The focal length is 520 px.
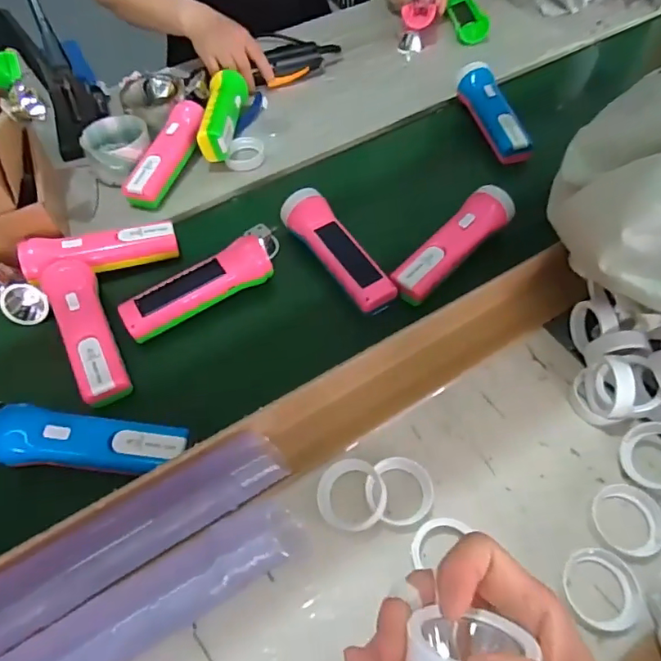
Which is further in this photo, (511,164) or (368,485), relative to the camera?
(511,164)

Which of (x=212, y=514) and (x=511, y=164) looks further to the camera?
(x=511, y=164)

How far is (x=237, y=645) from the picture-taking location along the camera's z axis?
1.221 ft

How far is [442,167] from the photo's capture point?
72.0cm

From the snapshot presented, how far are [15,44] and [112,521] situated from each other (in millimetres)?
1398

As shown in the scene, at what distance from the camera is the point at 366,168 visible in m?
0.71

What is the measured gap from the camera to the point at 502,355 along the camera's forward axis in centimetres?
49.9

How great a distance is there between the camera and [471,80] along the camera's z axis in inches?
28.40

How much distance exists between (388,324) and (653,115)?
28.3 cm

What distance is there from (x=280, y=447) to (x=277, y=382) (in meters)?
0.11

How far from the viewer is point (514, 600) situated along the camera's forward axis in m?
0.22

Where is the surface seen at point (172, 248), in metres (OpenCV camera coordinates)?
(-0.178, -0.093, 0.588)

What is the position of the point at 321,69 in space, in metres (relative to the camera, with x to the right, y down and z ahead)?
(-0.015, -0.407, 0.811)

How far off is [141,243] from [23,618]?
36.5 cm

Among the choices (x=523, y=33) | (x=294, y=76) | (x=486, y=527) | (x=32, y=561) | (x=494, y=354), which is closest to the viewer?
(x=32, y=561)

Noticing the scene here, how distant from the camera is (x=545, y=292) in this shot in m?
0.52

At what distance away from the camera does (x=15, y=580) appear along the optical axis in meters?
0.36

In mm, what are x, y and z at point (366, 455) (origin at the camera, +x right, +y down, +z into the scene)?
(31, 108, 449)

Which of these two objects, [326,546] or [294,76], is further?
[294,76]

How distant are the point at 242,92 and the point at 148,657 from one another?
0.67m

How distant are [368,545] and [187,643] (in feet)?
0.48

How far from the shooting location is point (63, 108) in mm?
708

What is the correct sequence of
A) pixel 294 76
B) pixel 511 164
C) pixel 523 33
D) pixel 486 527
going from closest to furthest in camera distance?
pixel 486 527
pixel 511 164
pixel 294 76
pixel 523 33
